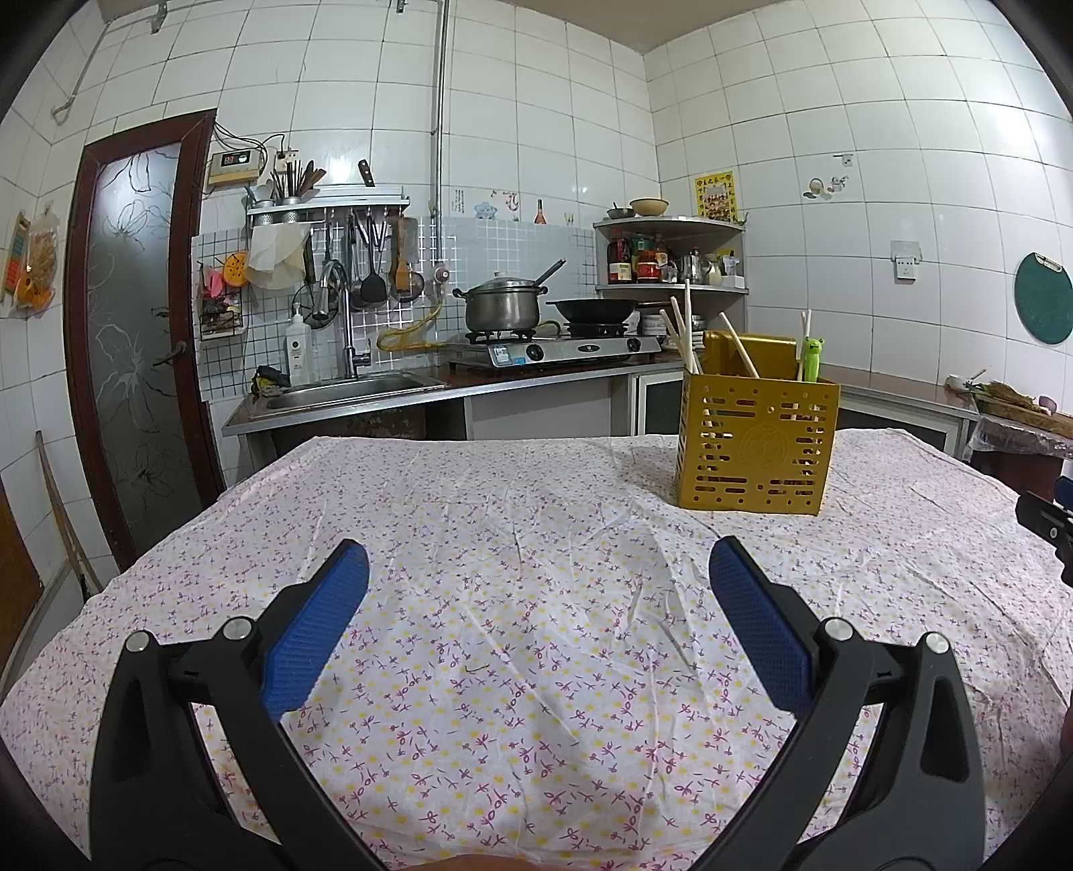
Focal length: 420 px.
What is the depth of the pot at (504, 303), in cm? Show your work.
Physical size ~ 17.4 cm
Edges: (509, 277), (521, 330)
Size in pixels = sqrt((521 - 509)**2 + (330 - 277)**2) = 54 px
Depth = focal length * physical size / size in pixels = 420 * 17.4 / 54 = 135.3 cm
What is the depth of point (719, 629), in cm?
21.6
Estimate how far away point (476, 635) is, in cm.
22.4
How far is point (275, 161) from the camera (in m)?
1.016
